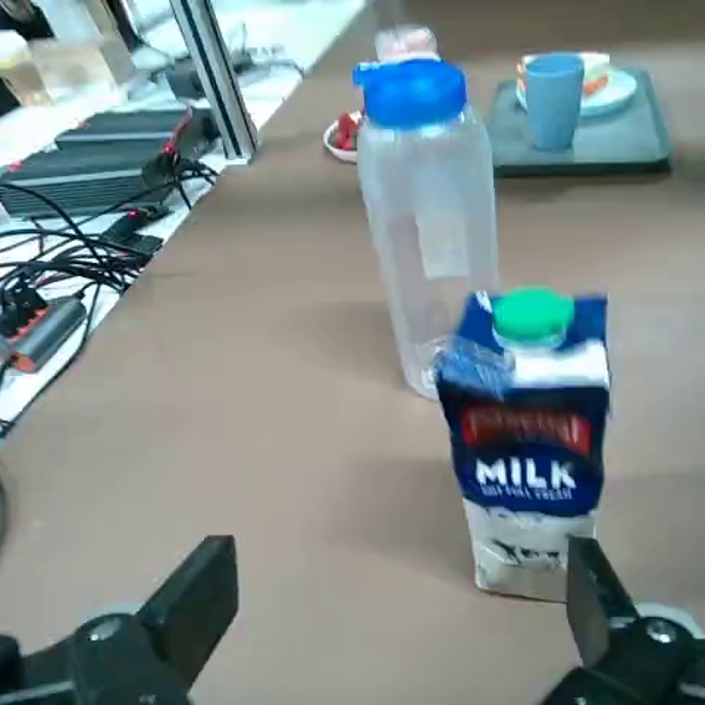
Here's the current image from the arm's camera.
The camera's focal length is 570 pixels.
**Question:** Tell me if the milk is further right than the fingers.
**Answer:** yep

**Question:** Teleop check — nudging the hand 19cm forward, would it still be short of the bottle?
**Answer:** yep

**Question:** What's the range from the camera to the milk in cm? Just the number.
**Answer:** 26.2

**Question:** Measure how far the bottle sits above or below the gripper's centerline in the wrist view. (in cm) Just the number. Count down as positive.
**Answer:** -10.6

